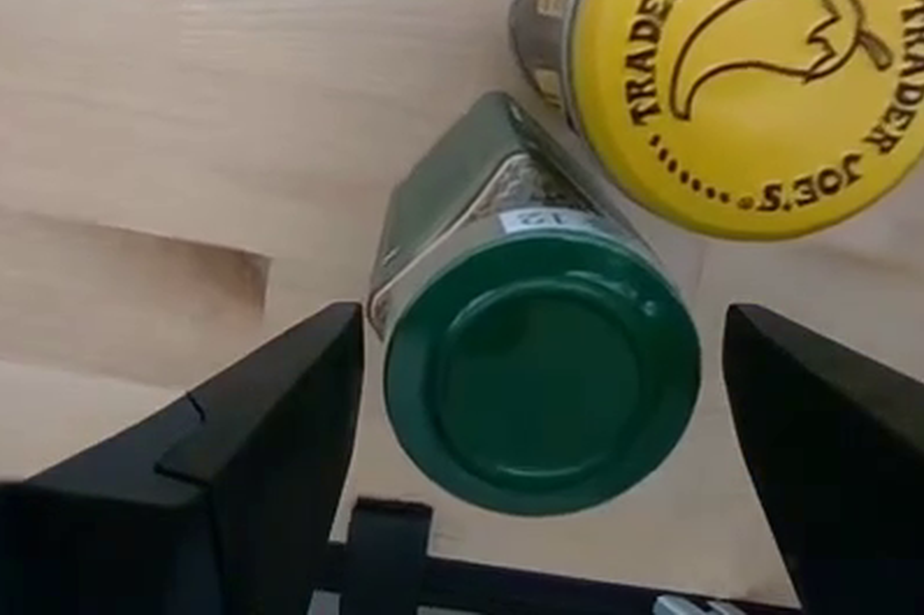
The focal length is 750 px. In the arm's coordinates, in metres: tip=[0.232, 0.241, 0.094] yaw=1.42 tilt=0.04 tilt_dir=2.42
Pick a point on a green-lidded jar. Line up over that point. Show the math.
Green-lidded jar: at (542, 370)
Where the gripper would land: (543, 329)
Offset right in the image ≈ -0.002 m
Offset up in the image ≈ -0.001 m
Image right, in the arm's axes = (cos(yaw), sin(yaw)) = (cos(1.42), sin(1.42)) = (0.150, 0.989)
Image up, in the arm's axes = (-sin(yaw), cos(yaw)) = (-0.989, 0.150)
Move = offset right × image right + offset up × image up = -0.002 × (0.150, 0.989) + (-0.001) × (-0.989, 0.150) = (0.001, -0.002) m
Goal = tip + move = (0.232, 0.241) + (0.001, -0.002) = (0.233, 0.239) m
Length of the move = √(0.001² + (-0.002)²) = 0.002 m
Lined up before moving (within 0.02 m)? 0.002 < 0.02, so yes
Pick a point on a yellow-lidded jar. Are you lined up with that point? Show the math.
Yellow-lidded jar: at (764, 35)
Where the gripper would land: (543, 329)
Offset right in the image ≈ 0.024 m
Offset up in the image ≈ 0.043 m
Image right, in the arm's axes = (cos(yaw), sin(yaw)) = (cos(1.42), sin(1.42)) = (0.150, 0.989)
Image up, in the arm's axes = (-sin(yaw), cos(yaw)) = (-0.989, 0.150)
Move = offset right × image right + offset up × image up = 0.024 × (0.150, 0.989) + 0.043 × (-0.989, 0.150) = (-0.039, 0.030) m
Goal = tip + move = (0.232, 0.241) + (-0.039, 0.030) = (0.193, 0.271) m
Length of the move = √((-0.039)² + 0.030²) = 0.049 m
Lined up (within 0.02 m)? 0.049 ≥ 0.02, so no
